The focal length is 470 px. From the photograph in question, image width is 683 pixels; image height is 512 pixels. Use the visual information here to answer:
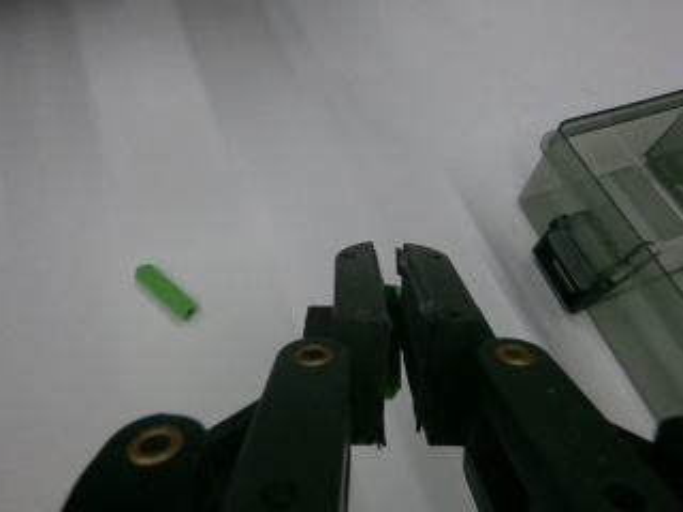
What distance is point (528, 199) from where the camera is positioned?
6.87 inches

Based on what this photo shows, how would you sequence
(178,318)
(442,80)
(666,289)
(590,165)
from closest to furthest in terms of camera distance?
(666,289) → (178,318) → (590,165) → (442,80)

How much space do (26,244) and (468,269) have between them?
160mm

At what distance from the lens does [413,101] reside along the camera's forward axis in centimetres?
20.7

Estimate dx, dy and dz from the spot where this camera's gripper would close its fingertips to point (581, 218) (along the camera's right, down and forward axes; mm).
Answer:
(63, -18, 28)

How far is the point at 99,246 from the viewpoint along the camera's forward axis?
16.8 centimetres

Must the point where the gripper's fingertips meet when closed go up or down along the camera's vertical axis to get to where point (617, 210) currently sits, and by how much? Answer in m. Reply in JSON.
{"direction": "up", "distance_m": 0.020}

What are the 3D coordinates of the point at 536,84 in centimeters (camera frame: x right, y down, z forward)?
(9.2, -8.1, 21.6)

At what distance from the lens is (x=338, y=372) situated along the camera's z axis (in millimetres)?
67

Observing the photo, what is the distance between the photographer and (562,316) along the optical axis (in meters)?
0.161

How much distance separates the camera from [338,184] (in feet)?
0.605

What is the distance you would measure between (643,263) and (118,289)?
0.165 meters

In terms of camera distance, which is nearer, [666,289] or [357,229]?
[666,289]

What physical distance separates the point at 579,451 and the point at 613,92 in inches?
8.52

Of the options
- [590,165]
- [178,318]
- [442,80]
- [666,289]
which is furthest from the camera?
[442,80]

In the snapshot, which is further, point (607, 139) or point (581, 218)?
point (607, 139)

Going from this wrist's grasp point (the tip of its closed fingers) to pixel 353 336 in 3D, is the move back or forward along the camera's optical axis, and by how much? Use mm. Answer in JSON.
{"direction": "back", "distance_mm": 35}

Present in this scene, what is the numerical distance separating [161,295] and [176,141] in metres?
0.070

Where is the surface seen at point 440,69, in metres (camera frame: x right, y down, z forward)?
(0.047, -0.088, 0.218)

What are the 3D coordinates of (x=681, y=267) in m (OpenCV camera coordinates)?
(0.125, 0.004, 0.167)

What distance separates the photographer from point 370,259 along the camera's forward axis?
0.099 m

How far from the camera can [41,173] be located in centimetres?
18.2

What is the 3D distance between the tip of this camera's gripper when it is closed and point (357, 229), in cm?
6.5

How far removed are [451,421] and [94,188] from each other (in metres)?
0.162

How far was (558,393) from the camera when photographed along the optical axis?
6.2cm

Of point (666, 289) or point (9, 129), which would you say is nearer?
point (666, 289)

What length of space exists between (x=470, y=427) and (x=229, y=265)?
0.112 m
